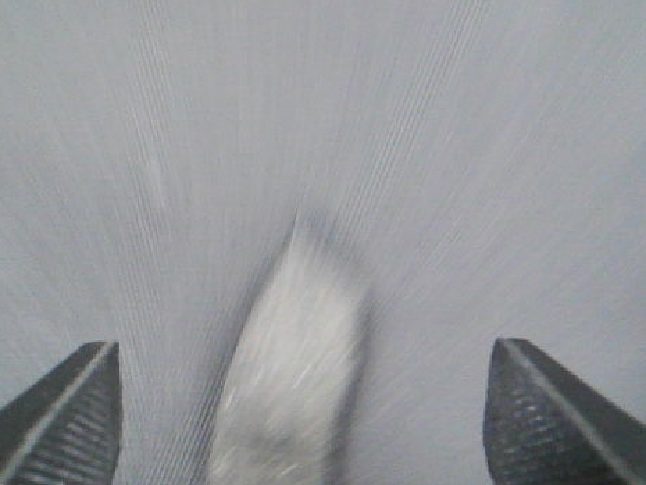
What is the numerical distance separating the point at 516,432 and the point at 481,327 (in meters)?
0.121

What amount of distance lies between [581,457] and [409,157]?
0.521 feet

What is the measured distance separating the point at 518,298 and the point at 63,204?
0.159 metres

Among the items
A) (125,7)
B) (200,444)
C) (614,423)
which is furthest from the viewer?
(125,7)

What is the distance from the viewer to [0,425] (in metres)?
0.092

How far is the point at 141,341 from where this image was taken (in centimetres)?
23.2

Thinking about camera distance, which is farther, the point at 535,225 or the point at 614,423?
the point at 535,225

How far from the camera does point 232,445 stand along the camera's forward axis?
226mm

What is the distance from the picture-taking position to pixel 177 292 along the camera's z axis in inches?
9.19

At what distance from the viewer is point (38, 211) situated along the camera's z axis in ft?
0.782

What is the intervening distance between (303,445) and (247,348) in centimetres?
3.6

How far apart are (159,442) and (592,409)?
0.165m

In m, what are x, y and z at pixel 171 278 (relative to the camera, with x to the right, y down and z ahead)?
(-0.052, 0.012, 0.234)

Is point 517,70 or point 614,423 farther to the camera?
point 517,70

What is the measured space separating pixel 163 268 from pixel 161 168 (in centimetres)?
3.5

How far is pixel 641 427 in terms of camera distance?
9.0 centimetres

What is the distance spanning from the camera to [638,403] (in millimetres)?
227

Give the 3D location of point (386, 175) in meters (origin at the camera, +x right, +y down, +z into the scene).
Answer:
(0.022, -0.023, 0.238)

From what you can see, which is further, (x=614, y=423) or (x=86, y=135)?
(x=86, y=135)

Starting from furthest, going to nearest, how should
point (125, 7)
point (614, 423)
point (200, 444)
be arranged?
point (125, 7), point (200, 444), point (614, 423)

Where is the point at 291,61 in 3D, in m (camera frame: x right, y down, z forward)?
(-0.012, -0.065, 0.244)

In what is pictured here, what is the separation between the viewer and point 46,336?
23.3cm

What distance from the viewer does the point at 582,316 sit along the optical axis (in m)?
0.231
